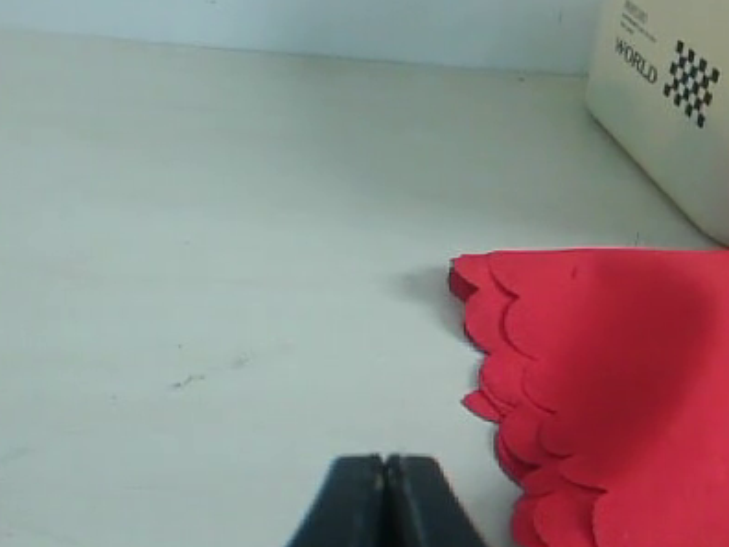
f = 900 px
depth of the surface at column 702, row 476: 0.342m
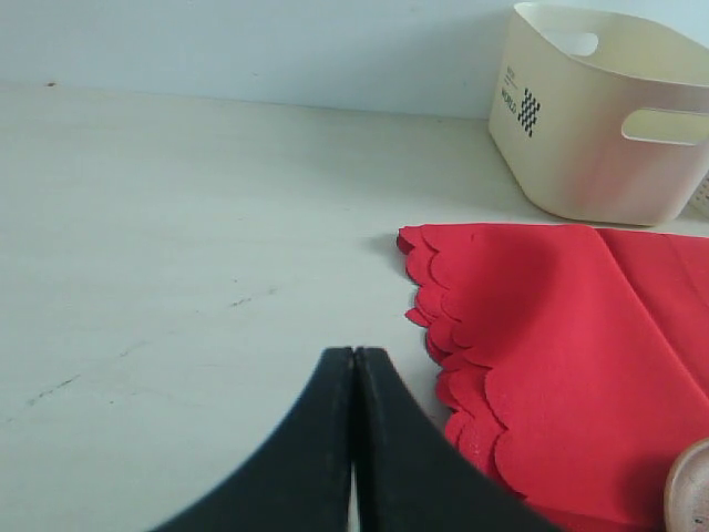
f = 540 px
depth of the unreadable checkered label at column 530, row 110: 0.525m
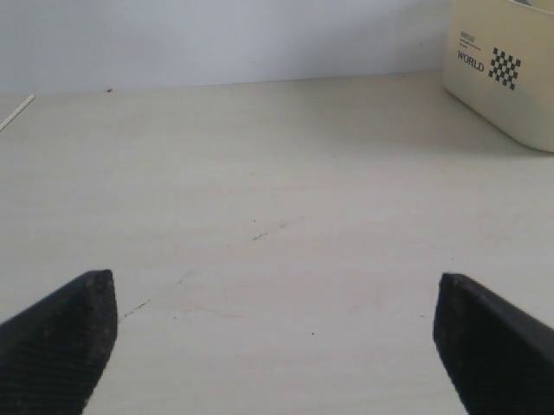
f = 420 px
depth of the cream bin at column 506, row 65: 0.463m
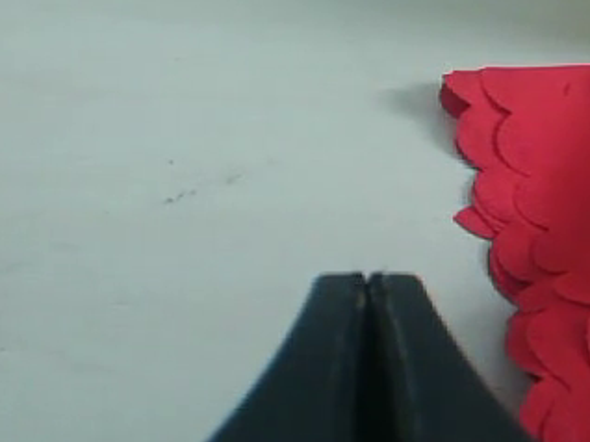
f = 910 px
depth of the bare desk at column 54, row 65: 0.441m
